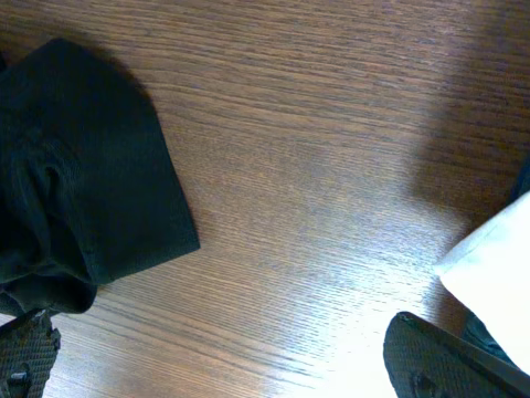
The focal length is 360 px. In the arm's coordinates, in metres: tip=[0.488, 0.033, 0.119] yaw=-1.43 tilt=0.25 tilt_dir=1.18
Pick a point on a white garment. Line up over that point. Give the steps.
White garment: pixel (506, 271)
Where the gripper would land: (266, 195)
Offset right in the picture ≈ 0.103 m
Offset up in the picture ≈ -0.009 m
Picture right, in the arm's axes = (cos(yaw), sin(yaw)) = (cos(-1.43), sin(-1.43)) = (0.140, -0.990)
Picture up, in the arm's axes = (-sin(yaw), cos(yaw)) = (0.990, 0.140)
Move = offset right · picture right + offset up · picture up = 0.103 · (0.140, -0.990) + (-0.009) · (0.990, 0.140) = (0.006, -0.103) m
Goal = tip + move = (0.488, 0.033) + (0.006, -0.103) = (0.494, -0.070) m
Length of the move = √(0.006² + (-0.103)²) = 0.103 m
Already lined up (within 0.02 m)? 0.103 ≥ 0.02, so no
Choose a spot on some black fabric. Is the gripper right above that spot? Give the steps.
Black fabric: pixel (28, 203)
Where the gripper would land: (266, 195)
Offset right in the picture ≈ -0.133 m
Offset up in the picture ≈ -0.003 m
Picture right, in the arm's axes = (cos(yaw), sin(yaw)) = (cos(-1.43), sin(-1.43)) = (0.140, -0.990)
Picture up, in the arm's axes = (-sin(yaw), cos(yaw)) = (0.990, 0.140)
Move = offset right · picture right + offset up · picture up = -0.133 · (0.140, -0.990) + (-0.003) · (0.990, 0.140) = (-0.022, 0.131) m
Goal = tip + move = (0.488, 0.033) + (-0.022, 0.131) = (0.466, 0.164) m
Length of the move = √((-0.022)² + 0.131²) = 0.133 m
Lined up (within 0.02 m)? 0.133 ≥ 0.02, so no
